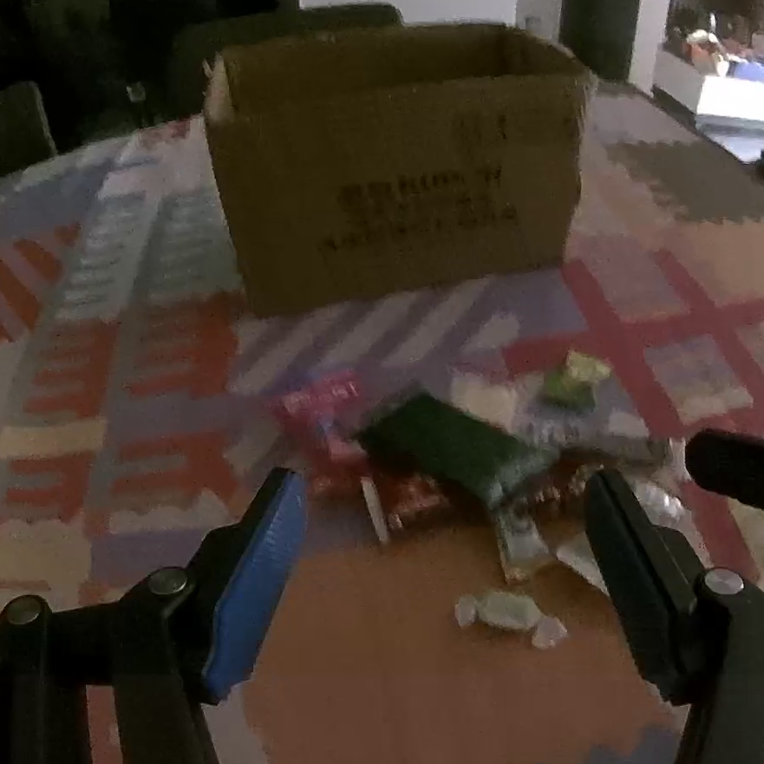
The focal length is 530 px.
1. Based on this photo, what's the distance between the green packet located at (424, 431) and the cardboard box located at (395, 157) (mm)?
Approx. 153 mm
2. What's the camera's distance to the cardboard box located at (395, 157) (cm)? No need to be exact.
Approx. 29 cm
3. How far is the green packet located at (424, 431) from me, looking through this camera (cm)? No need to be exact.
Approx. 27 cm
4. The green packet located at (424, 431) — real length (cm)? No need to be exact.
Approx. 8 cm
